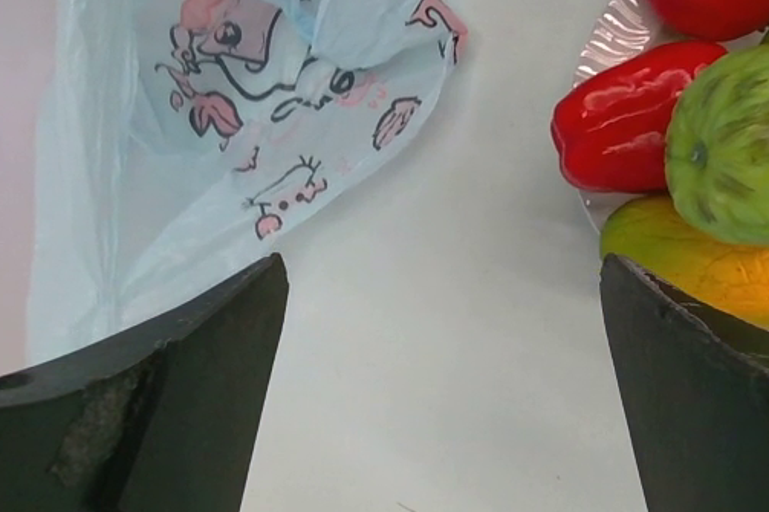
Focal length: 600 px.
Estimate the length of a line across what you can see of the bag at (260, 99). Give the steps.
True span ≈ 23.2 cm
Opposite edges: (51, 88), (431, 109)
Span in the image = √((431 - 51)² + (109 - 88)²) = 381 px
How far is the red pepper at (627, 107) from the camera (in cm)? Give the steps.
True span ≈ 7.2 cm
Opposite edges: (591, 190), (654, 47)
Span in the image = √((654 - 591)² + (190 - 47)²) = 156 px
Depth = focal length × true span / span in the image = 600 × 7.2 / 156 = 27.7 cm
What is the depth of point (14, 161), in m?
0.53
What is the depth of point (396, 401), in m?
0.44
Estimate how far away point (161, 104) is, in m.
0.56
